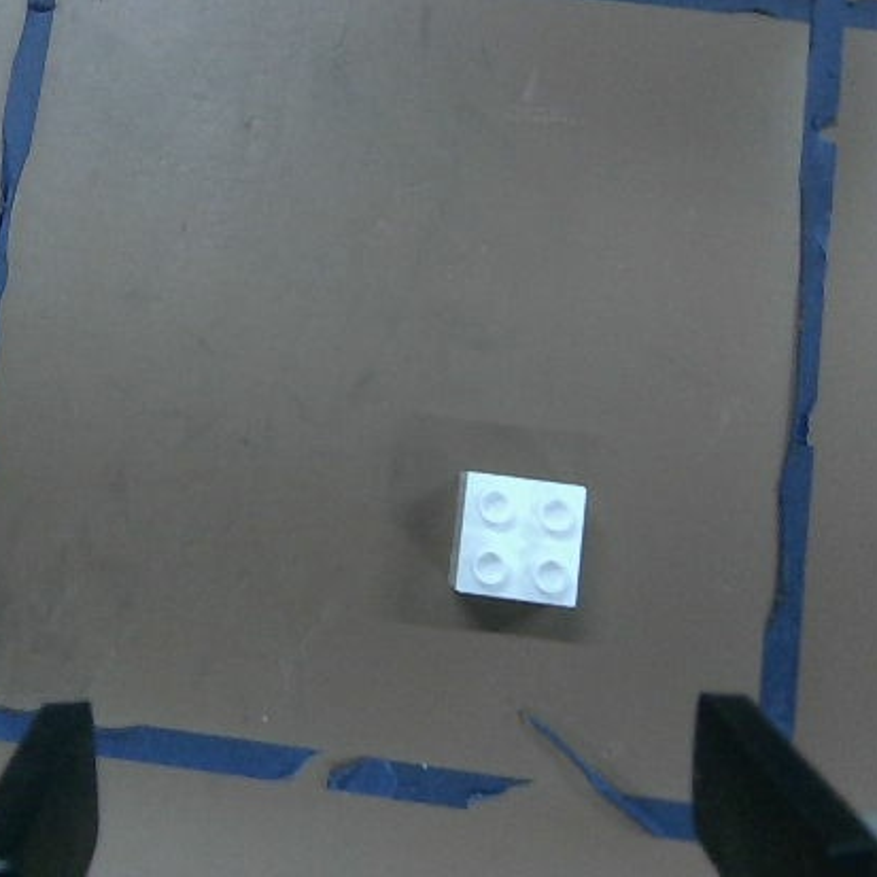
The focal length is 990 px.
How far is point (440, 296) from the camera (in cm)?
28.8
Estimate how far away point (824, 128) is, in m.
0.289
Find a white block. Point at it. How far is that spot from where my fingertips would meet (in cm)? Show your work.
Where the fingertips would meet: pixel (389, 723), depth ≈ 16.0 cm
White block: pixel (517, 538), depth ≈ 25.9 cm
Forward = object depth - fingertip depth = 25.9 - 16.0 = 9.9 cm
Right of the fingertips ≈ 4.1 cm
Down from the fingertips ≈ -1.3 cm
Distance = sqrt(forward^2 + right^2 + down^2) = sqrt(9.9^2 + 4.1^2 + (-1.3)^2) = 10.8 cm
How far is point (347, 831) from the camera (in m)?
0.271
